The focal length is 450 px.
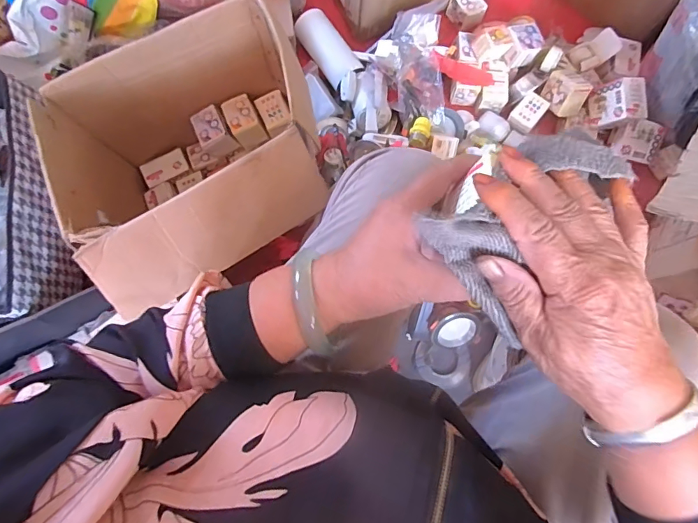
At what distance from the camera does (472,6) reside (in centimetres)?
95.2

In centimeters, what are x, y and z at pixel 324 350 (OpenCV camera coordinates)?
(-1.7, 5.8, 31.1)

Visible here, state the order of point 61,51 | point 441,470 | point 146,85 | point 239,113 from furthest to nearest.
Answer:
point 61,51
point 239,113
point 146,85
point 441,470

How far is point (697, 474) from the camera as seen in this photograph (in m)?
0.243

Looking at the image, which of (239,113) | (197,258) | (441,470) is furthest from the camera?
(239,113)

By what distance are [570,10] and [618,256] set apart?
1.049m

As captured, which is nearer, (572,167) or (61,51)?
(572,167)

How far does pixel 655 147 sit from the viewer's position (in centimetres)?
91.2

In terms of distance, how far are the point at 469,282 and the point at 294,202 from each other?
1.159 feet

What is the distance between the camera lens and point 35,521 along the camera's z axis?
0.581 feet

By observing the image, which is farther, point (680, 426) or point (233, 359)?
point (233, 359)

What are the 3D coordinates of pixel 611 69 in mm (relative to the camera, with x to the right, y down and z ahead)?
(560, -415, 936)

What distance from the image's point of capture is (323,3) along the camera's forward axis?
1060 mm

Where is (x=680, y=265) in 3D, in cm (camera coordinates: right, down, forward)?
(53.2, 0.2, 73.8)

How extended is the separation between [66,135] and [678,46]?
3.270ft

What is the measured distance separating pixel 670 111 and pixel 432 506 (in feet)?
3.111

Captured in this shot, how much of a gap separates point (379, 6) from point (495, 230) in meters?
0.819

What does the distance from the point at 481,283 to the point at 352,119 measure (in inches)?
28.26

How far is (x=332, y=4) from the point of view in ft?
3.430

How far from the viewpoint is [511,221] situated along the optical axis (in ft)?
0.781

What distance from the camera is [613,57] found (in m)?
0.927

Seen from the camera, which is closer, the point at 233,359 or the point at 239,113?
the point at 233,359

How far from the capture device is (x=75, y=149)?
2.127ft
